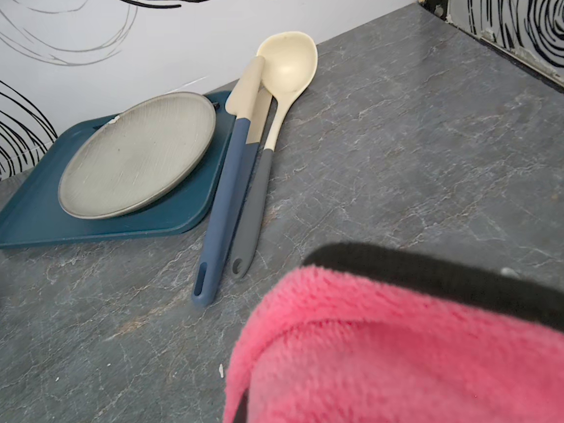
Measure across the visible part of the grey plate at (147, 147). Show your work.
True span: about 20.1 cm
Edges: (62, 208), (213, 106)
Span in the image = sqrt((213 - 62)^2 + (208 - 106)^2) = 182 px
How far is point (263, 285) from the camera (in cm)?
26.1
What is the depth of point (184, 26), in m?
0.465
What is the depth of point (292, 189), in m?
0.315
